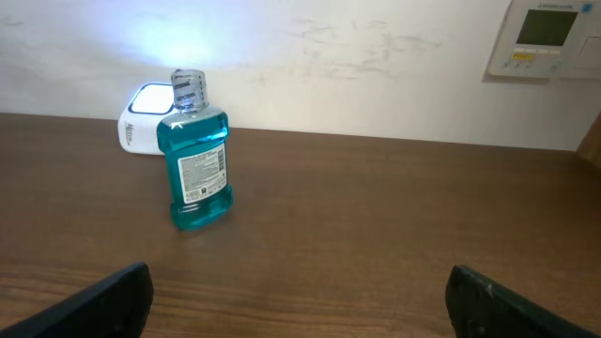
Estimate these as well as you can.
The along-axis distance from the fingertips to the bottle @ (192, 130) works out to 220 mm.
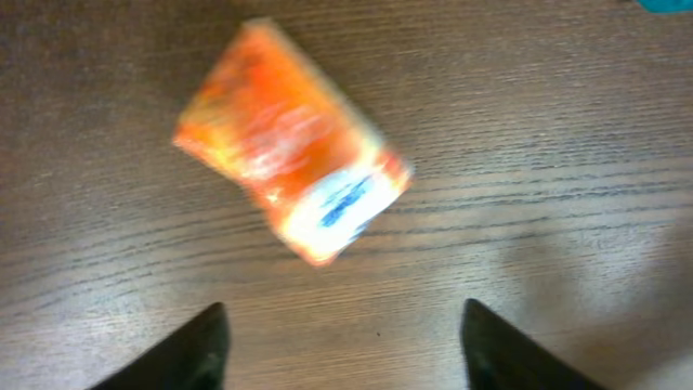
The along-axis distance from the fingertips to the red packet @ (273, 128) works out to 44 mm.
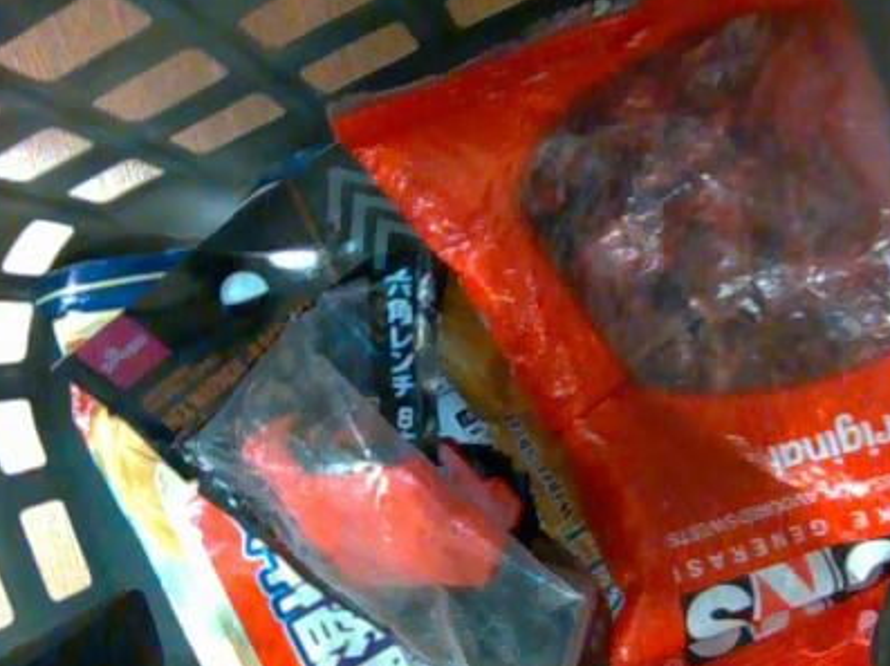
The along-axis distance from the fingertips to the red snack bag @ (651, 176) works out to 71 mm.
